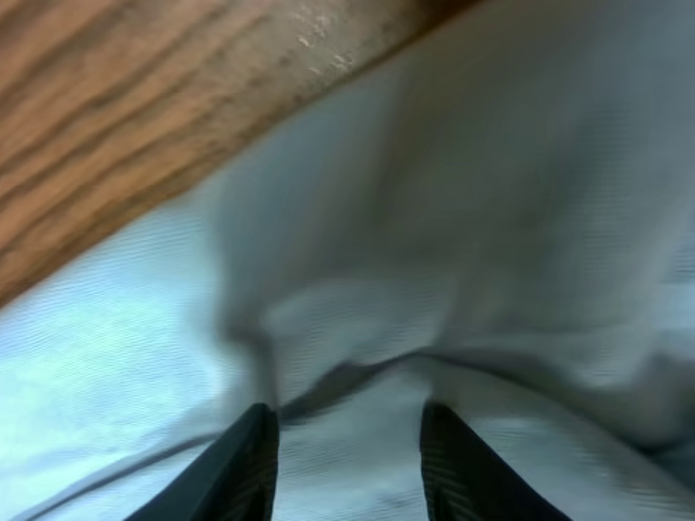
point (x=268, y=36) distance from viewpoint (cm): 8
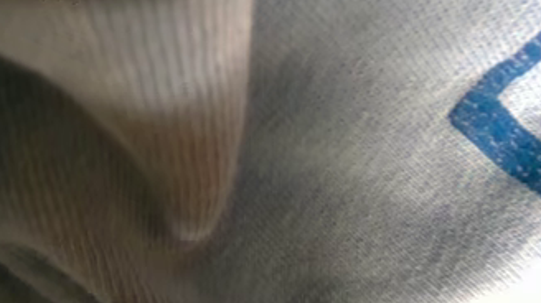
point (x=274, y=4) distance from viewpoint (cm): 7
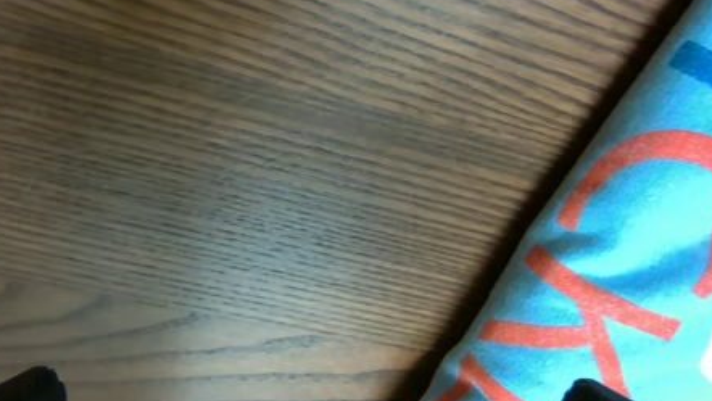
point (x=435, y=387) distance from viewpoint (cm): 21
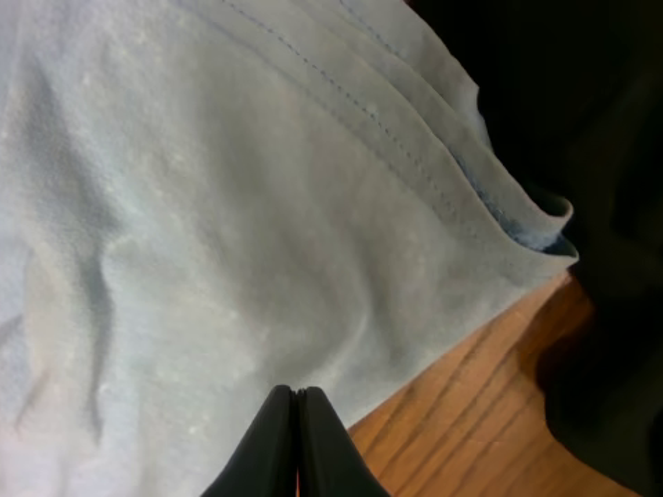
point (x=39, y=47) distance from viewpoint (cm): 12
